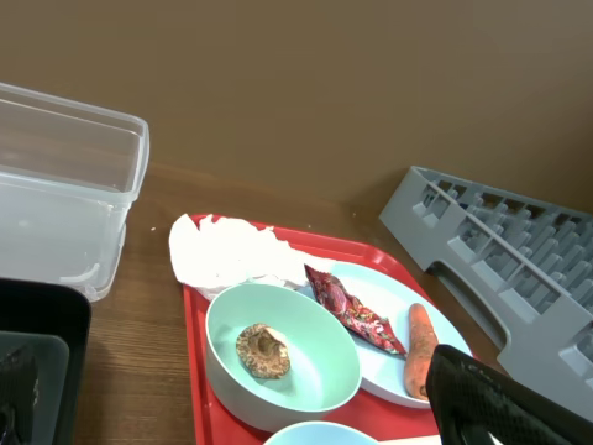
The remaining forward travel before the fingers are even with the carrot at pixel [424, 341] is 21.2 centimetres.
With respect to the fingers, the carrot at pixel [424, 341] is located on the right.
Taken left-right from the claw, the red tray at pixel [388, 420] is located 12.1 centimetres right.
The vertical component of the bowl at pixel [264, 402]'s offset from the gripper axis, in the wrist image, is 13.9 centimetres down.
Relative to my fingers, the plate at pixel [382, 294] is on my right.
Depth-wise, along the approach, the plate at pixel [382, 294] lies in front of the fingers by 31.2 centimetres.
